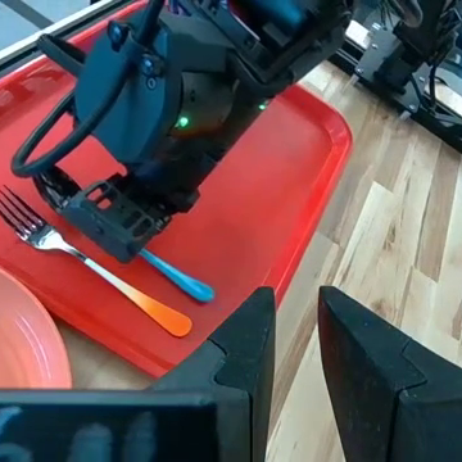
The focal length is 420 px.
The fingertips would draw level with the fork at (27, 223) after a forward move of 25 cm.
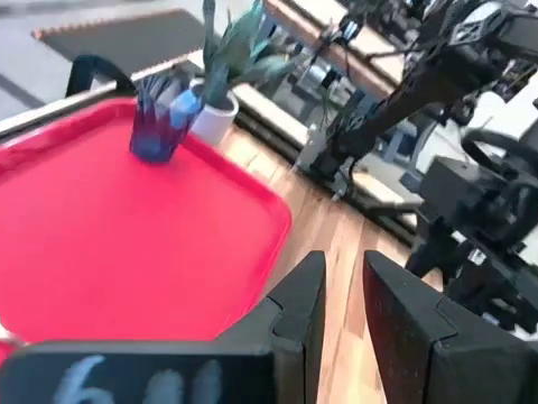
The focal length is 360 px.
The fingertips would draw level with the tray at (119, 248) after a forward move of 30 cm.
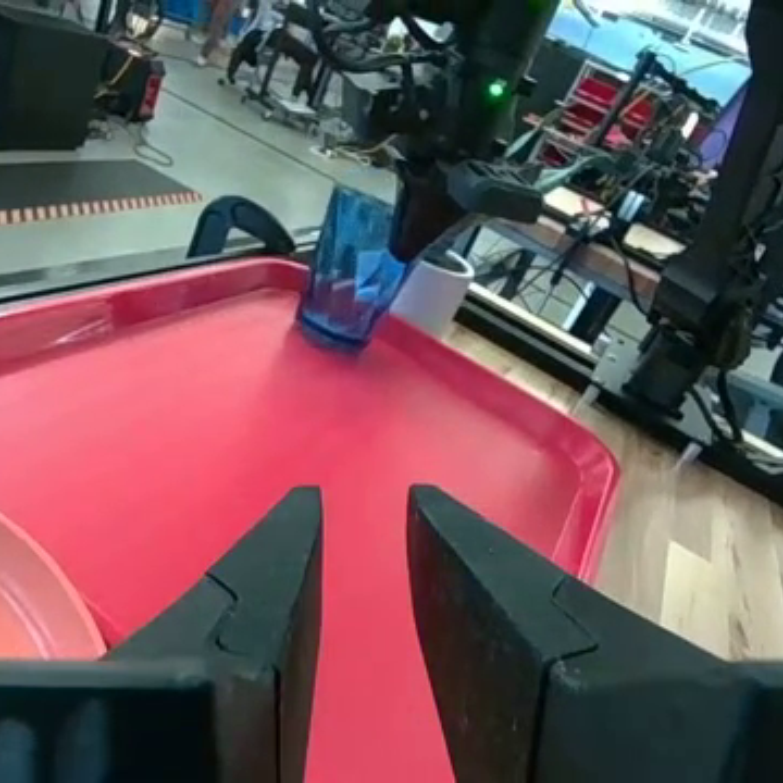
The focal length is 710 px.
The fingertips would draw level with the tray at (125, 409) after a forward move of 28 cm.
